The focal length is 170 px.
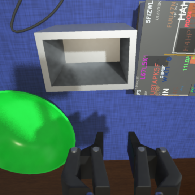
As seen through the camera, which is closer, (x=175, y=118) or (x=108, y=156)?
(x=175, y=118)

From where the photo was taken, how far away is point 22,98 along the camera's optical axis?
0.270 metres

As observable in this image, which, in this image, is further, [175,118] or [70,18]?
[175,118]

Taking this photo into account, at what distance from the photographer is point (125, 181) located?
1361 millimetres

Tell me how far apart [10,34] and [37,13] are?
0.048 meters

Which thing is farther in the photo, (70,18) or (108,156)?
(108,156)

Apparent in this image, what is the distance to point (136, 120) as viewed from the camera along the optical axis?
30.2 centimetres

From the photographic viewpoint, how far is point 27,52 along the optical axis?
0.247 meters

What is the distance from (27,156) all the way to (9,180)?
130.7cm

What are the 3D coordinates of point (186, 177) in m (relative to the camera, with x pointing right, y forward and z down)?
(0.732, 1.337, 0.658)

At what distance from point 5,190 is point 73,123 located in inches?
59.24

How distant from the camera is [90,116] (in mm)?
299

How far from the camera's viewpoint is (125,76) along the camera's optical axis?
0.190 metres

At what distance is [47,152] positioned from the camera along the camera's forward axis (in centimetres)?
31.7

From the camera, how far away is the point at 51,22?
0.228 metres

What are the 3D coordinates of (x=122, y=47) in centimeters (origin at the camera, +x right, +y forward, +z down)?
(3.2, 21.1, -6.3)

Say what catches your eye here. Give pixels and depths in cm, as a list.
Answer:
- book (181, 48): 20.6 cm
- bin (87, 56): 24.6 cm
- bowl (22, 132): 31.2 cm

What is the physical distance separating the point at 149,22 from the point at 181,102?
15.6 centimetres
